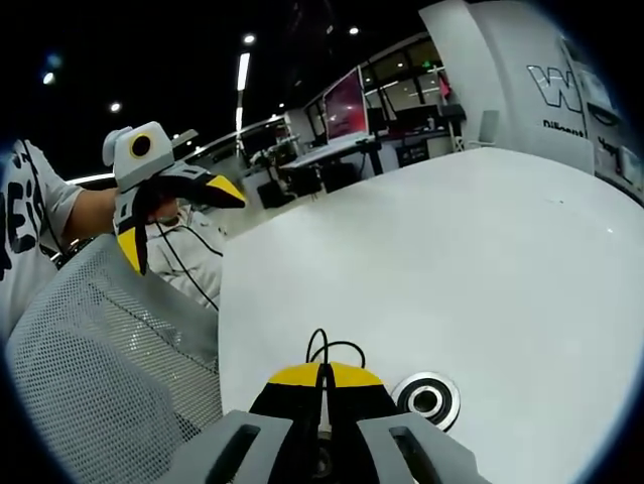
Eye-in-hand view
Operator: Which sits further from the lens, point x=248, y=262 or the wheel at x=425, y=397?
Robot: I'd go with point x=248, y=262.
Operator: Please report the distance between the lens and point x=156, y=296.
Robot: I'd say 18.7 cm.
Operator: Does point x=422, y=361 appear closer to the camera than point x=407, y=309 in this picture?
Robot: yep
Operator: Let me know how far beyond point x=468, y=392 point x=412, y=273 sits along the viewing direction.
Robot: The gap is 11.5 cm.
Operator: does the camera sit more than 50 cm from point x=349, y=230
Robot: nope
